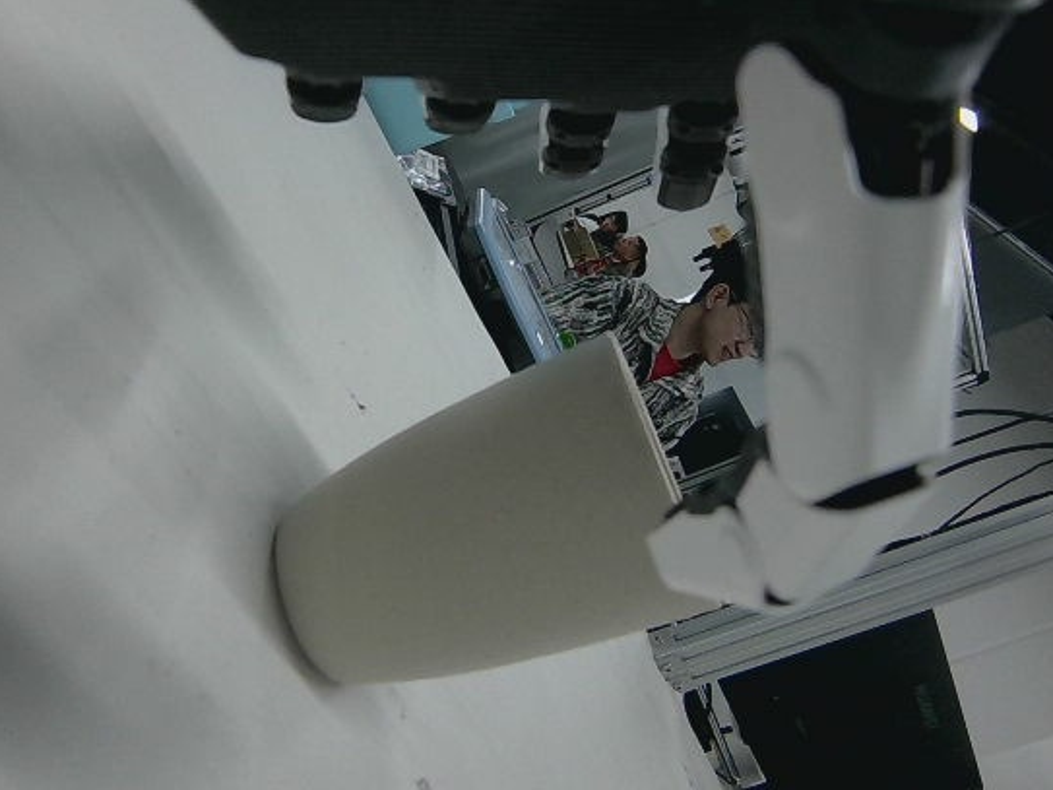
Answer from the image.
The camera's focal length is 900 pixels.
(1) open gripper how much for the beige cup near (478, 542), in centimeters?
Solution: I'd estimate 6.1 cm.
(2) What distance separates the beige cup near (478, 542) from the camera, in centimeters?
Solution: About 20.5 cm from the camera.
